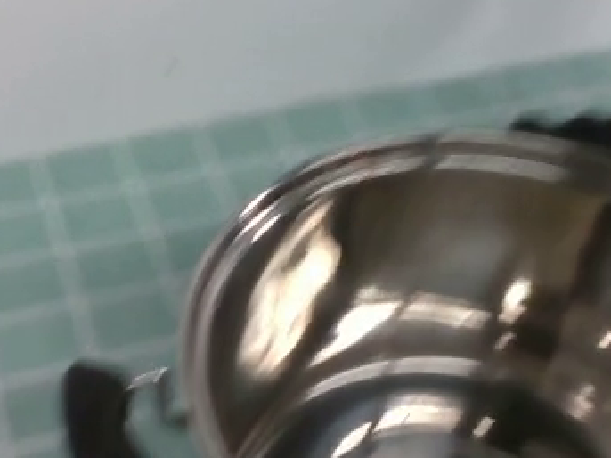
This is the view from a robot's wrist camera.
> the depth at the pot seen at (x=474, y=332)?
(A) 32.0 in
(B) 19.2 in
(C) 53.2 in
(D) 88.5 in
(B) 19.2 in
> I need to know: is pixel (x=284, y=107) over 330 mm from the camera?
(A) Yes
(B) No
(A) Yes
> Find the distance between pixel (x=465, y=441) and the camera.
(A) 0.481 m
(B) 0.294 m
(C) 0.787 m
(A) 0.481 m
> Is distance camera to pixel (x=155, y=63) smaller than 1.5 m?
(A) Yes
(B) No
(A) Yes
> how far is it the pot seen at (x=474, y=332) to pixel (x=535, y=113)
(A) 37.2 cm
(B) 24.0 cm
(B) 24.0 cm
